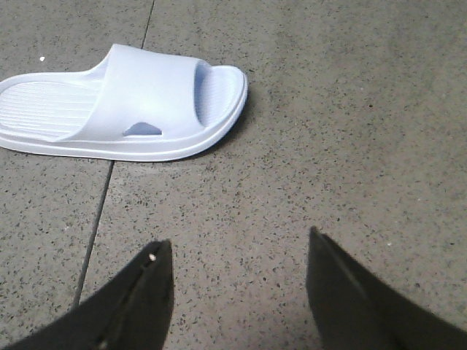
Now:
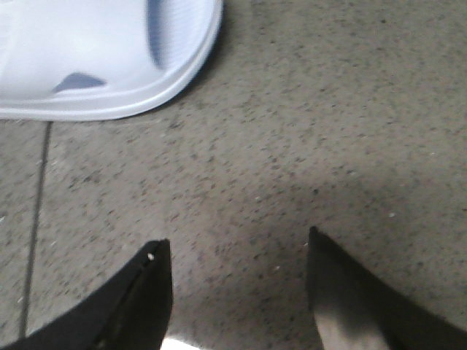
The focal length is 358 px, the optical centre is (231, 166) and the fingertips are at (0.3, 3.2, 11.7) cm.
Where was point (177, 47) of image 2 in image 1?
[214, 112]
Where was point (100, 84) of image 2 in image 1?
[157, 133]
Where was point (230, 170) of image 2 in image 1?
[253, 202]
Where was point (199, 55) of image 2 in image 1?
[230, 117]
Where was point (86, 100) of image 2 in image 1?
[144, 143]
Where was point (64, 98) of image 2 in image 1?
[129, 141]
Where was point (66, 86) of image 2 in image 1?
[132, 132]
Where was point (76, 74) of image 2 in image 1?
[142, 123]
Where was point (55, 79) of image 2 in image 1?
[125, 125]
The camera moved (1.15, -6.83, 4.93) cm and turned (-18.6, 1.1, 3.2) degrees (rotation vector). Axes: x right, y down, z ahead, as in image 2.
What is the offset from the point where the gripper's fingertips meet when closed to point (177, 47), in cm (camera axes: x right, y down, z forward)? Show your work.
Match in image 1: (214, 112)
Lens distortion: small
Corrected for the turn = (214, 112) rotated by (18.6, -1.1, -3.2) degrees = (198, -16)
Parallax in y = -16 − 47 = -63 px
Pixels from centre = -16 − 166 = -182 px
Depth = (focal length × move down − pixels from centre × move ahead) ÷ parallax = (358 × (-6.83) − (-182) × 4.93) ÷ (-63) = (-2445.14 − (-897.26)) ÷ (-63) = -1547.88 ÷ (-63) = 24.6 cm
Right of the camera = (x − centre x) × depth ÷ focal length = (177 − 231) × 24.6 ÷ 358 = -3.7 cm
Down from the camera = (y − centre y) × depth ÷ focal length = (47 − 166) × 24.6 ÷ 358 = -8.2 cm
Offset = (right, down, depth) − fingertips = (-3.7, -8.2, 24.6) − (0.3, 3.2, 11.7) = (-4.0, -11.4, 12.9) cm
Between the fingers? no
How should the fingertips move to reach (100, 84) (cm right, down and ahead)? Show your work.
Match in image 1: (157, 133)
Lens distortion: small
Corrected for the turn = (157, 133) rotated by (18.6, -1.1, -3.2) degrees = (138, 12)
Parallax in y = 12 − 84 = -72 px
Pixels from centre = 12 − 166 = -154 px
Depth = (focal length × move down − pixels from centre × move ahead) ÷ parallax = (358 × (-6.83) − (-154) × 4.93) ÷ (-72) = (-2445.14 − (-759.22)) ÷ (-72) = -1685.92 ÷ (-72) = 23.4 cm
Right of the camera = (x − centre x) × depth ÷ focal length = (100 − 231) × 23.4 ÷ 358 = -8.6 cm
Down from the camera = (y − centre y) × depth ÷ focal length = (84 − 166) × 23.4 ÷ 358 = -5.4 cm
Offset = (right, down, depth) − fingertips = (-8.6, -5.4, 23.4) − (0.3, 3.2, 11.7) = (-8.9, -8.6, 11.7) cm
Between the fingers? no
